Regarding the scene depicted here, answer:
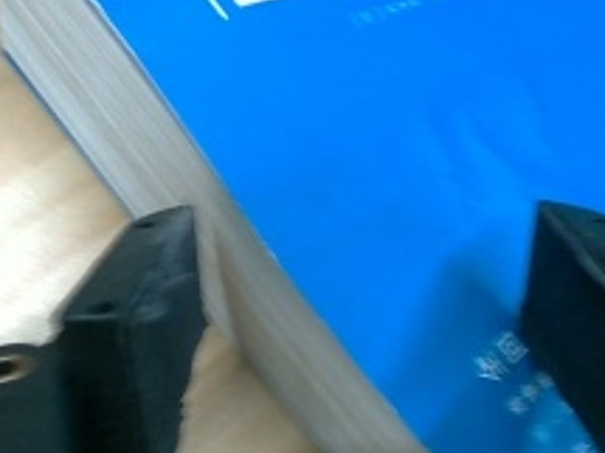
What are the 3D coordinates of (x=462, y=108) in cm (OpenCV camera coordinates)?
(3.3, -2.4, 12.4)

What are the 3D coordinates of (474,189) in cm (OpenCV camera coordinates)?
(3.2, -0.7, 11.5)

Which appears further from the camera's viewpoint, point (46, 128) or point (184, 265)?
point (46, 128)

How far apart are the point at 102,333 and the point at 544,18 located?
0.13 m

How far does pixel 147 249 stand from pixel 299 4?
0.07 metres

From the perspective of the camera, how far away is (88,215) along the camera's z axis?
0.13 m

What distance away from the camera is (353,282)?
0.10m

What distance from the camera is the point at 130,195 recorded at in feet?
0.43

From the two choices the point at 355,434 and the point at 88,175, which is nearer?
the point at 355,434

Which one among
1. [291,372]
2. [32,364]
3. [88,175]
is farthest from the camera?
[88,175]

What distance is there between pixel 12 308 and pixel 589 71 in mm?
136

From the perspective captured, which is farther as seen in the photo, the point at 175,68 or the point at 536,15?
the point at 536,15

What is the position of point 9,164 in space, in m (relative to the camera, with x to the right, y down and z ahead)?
(-0.063, -0.013, 0.135)

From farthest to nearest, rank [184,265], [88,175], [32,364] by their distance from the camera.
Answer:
[88,175], [184,265], [32,364]

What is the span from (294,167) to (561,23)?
8.8 centimetres

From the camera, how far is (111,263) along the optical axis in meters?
0.08

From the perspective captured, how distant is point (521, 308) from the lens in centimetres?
9.6

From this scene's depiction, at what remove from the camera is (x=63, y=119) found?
0.463ft

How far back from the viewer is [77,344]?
0.229ft

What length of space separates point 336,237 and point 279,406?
0.136ft

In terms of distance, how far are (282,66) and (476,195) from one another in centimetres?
4.3

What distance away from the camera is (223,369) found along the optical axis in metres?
0.12

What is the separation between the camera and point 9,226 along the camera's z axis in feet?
0.42
